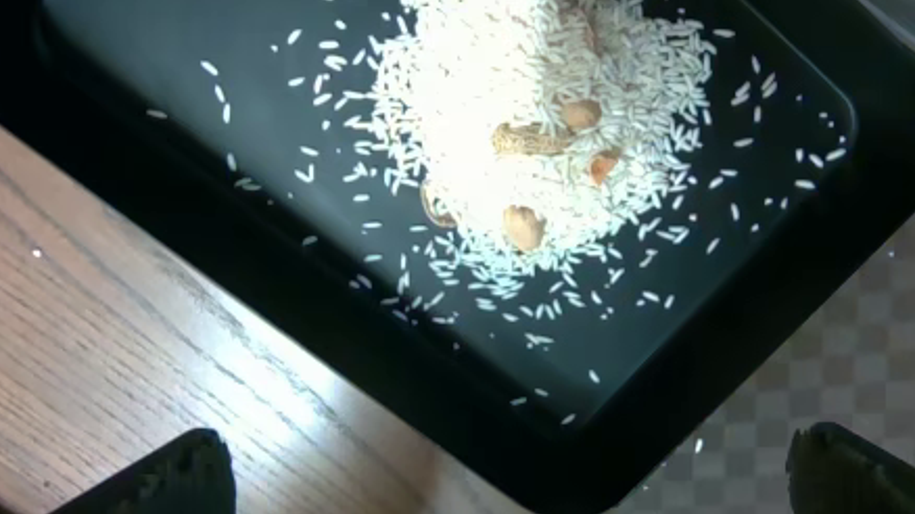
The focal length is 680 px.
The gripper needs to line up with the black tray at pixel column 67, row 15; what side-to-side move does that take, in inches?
left by 5.9 inches

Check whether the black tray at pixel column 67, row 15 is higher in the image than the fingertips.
yes

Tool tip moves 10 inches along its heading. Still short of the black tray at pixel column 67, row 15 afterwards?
no

